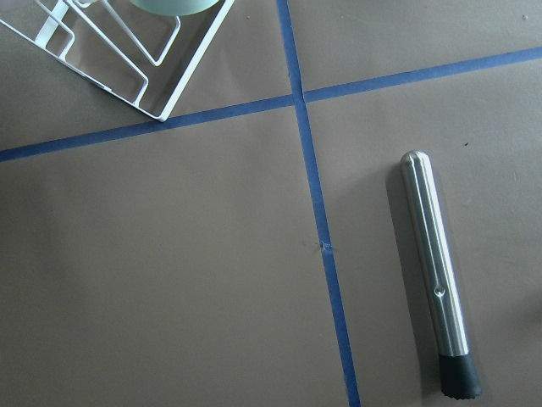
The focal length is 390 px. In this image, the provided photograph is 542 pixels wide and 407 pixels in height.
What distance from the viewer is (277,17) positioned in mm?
347

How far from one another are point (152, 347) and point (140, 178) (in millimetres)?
151

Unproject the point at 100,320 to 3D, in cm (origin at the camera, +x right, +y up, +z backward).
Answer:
(-15.3, -10.2, -35.3)

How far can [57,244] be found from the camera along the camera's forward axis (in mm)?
354

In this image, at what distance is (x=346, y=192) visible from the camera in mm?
347

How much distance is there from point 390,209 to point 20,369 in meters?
0.362

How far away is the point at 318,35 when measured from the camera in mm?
346

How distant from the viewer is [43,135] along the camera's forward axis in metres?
0.354

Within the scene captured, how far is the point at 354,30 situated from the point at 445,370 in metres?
0.301

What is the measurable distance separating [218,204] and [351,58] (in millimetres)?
174

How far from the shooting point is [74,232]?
1.161 feet

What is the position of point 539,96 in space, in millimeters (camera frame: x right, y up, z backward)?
(233, 95, -341)

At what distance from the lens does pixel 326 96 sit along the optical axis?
1.138 feet

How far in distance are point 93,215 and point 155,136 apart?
9.0 centimetres

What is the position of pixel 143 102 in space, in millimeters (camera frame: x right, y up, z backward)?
(-114, 92, -350)

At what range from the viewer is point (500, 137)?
34.2cm

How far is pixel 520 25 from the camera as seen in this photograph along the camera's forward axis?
1.118ft

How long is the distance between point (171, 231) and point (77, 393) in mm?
169
